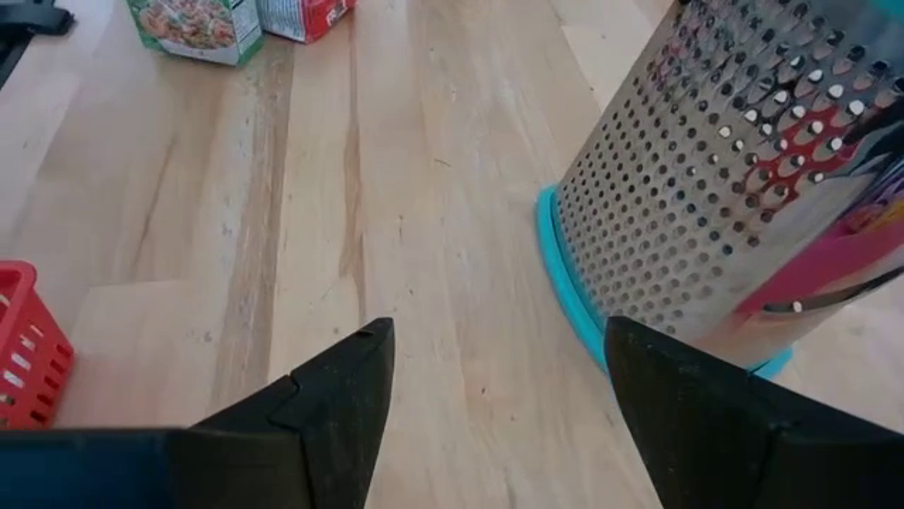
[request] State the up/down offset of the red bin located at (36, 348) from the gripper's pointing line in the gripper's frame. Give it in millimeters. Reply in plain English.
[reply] Seen from the wrist camera, the red bin located at (36, 348) sits off the gripper axis vertically, at 41 millimetres down.
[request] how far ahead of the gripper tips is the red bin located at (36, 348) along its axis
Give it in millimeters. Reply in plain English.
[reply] The forward distance from the fingertips along the gripper's axis to the red bin located at (36, 348) is 59 millimetres.
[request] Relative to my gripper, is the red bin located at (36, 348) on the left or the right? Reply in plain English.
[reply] The red bin located at (36, 348) is positioned to the gripper's left.
